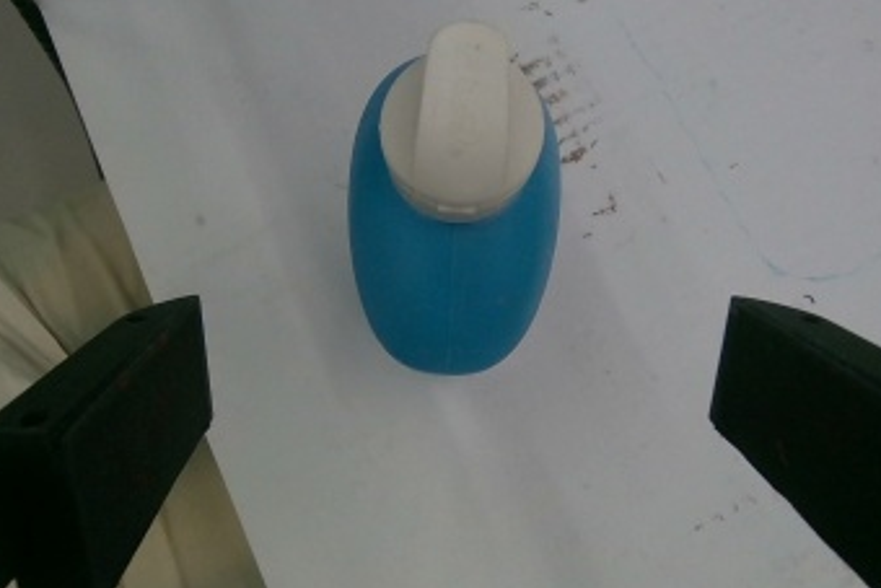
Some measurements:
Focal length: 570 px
Is the white cap located at (462, 115) more than 20 mm wide, edge to edge? Answer in JSON. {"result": true}
Compared to 70 mm, is the blue bottle located at (454, 172) wider? Answer in JSON. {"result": false}
